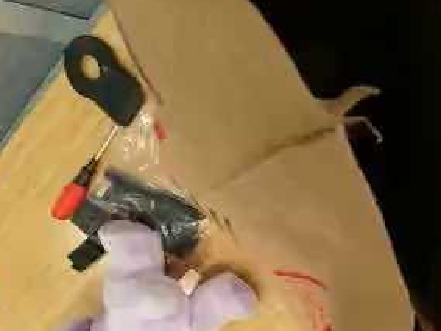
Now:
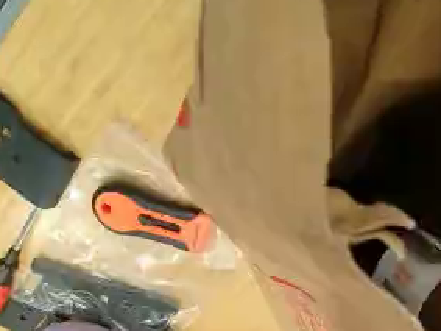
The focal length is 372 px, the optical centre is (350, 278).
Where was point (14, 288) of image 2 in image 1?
[90, 190]
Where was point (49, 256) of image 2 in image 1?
[118, 166]
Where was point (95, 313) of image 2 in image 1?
[145, 213]
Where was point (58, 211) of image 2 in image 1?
[131, 129]
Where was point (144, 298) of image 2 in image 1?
[182, 205]
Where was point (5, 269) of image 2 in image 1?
[86, 174]
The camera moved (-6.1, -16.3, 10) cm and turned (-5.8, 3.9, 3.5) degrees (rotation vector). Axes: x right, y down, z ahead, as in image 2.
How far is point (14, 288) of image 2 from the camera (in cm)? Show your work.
Match in image 1: (90, 190)
Lens distortion: too large to triangulate
Estimated depth ≈ 39.1 cm
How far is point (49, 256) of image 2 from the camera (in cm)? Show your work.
Match in image 1: (118, 166)
Lens distortion: small
Corrected for the turn = (118, 166) rotated by (5.8, -3.9, -3.5) degrees = (64, 134)
Shift in y = 134 - 256 = -122 px
Pixels from centre = 134 - 278 = -144 px
Depth = (focal length · move down - pixels from centre · move ahead) / shift = (372 · (-16.3) - (-144) · 10) / (-122) = (-6063.6 - (-1440)) / (-122) = -4623.6 / (-122) = 37.9 cm
